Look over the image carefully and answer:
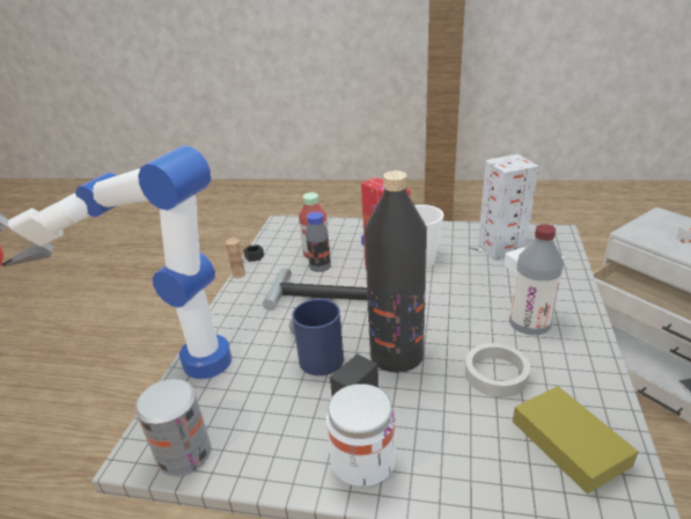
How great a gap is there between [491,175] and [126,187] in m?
0.658

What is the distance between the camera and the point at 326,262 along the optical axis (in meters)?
1.081

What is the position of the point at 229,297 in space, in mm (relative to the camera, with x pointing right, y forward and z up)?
(-227, 1029, -74)

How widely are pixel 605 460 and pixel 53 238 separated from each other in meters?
1.012

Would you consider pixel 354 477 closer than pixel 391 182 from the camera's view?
Yes

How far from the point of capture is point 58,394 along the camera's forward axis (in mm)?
1985

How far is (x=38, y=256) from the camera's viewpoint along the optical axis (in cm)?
105.1

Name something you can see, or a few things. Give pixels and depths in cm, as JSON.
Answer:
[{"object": "box", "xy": [574, 438], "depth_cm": 65.4}, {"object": "bottle", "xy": [396, 278], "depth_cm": 72.8}, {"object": "mug", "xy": [318, 341], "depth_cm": 78.7}, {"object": "cylinder", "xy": [235, 257], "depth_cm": 106.1}]

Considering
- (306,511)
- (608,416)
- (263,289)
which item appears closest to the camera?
(306,511)

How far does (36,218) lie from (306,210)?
505 millimetres

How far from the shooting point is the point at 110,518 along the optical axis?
4.989 feet

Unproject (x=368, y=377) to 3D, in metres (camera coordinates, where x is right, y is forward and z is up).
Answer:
(0.033, 0.744, -0.168)

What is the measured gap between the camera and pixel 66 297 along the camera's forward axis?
256.6cm

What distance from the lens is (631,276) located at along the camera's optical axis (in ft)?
6.380

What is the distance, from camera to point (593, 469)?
614mm

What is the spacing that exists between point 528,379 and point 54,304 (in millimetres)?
2410

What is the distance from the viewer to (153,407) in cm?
63.8

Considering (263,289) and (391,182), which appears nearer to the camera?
(391,182)
